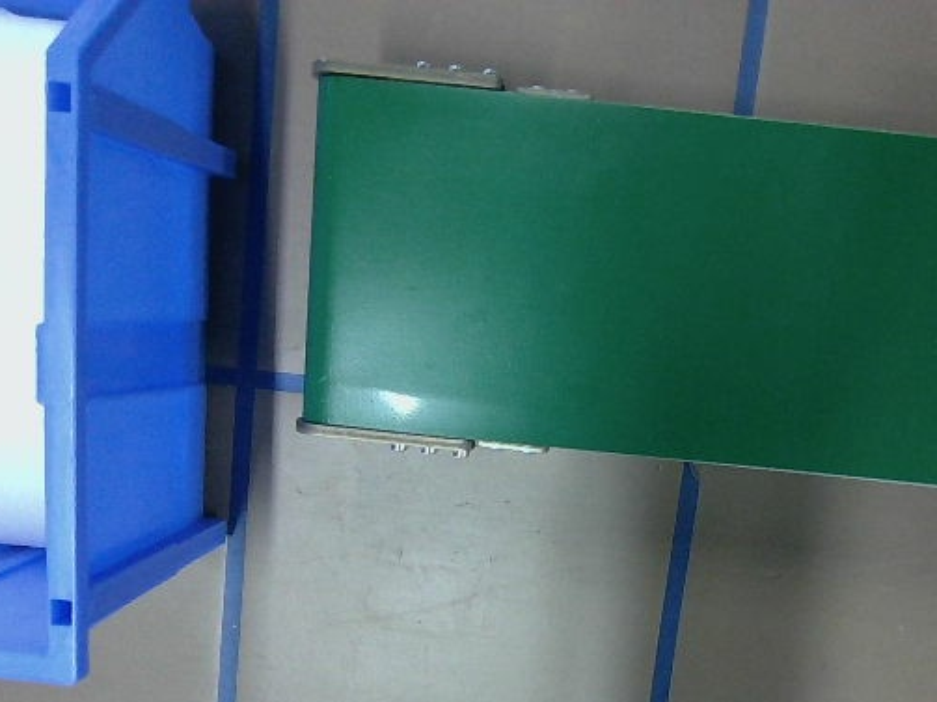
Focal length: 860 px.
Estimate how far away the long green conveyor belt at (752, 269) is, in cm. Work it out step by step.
Real size ~ 14.8 cm
Opposite edges: (734, 463), (767, 122)
Size in the image = sqrt((767 - 734)**2 + (463 - 122)**2) = 343 px
Distance from the camera = focal length * real size / size in the image = 860 * 14.8 / 343 = 37.1 cm
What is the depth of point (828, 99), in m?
0.431
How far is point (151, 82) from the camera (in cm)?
36.1
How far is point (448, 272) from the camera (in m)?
0.380
